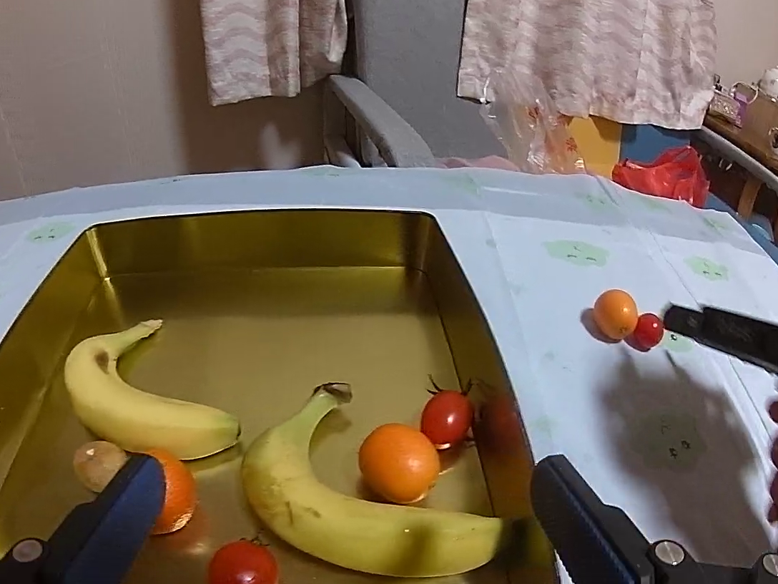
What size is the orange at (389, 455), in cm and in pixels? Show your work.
True span ≈ 3.7 cm
Opposite edges: (367, 437), (430, 488)
Span in pixels = √((430 − 367)² + (488 − 437)²) = 81 px
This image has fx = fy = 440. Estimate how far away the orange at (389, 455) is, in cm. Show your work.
Depth = focal length × true span ÷ span in pixels = 440 × 3.7 ÷ 81 = 20.1 cm
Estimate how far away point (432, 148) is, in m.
0.969
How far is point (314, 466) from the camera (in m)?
0.218
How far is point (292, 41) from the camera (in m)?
0.858
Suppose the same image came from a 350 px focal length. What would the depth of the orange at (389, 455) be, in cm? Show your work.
Depth = focal length × true span ÷ span in pixels = 350 × 3.7 ÷ 81 = 16.0 cm
